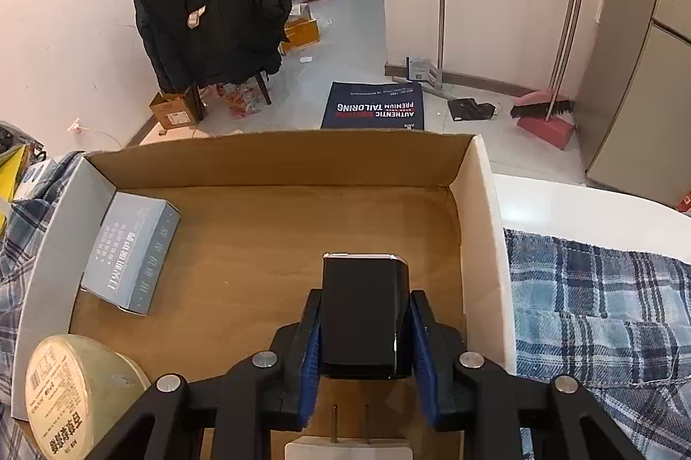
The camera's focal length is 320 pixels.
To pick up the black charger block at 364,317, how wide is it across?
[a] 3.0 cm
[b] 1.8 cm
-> a
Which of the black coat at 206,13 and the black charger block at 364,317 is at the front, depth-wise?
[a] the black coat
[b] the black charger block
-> b
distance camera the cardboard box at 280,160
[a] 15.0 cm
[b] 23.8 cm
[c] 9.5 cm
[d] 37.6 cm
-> a
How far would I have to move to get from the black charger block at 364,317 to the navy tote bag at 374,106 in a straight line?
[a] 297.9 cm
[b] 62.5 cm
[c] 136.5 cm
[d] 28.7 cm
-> c
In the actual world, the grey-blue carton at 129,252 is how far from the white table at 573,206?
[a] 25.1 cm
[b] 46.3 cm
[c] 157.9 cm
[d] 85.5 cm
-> a
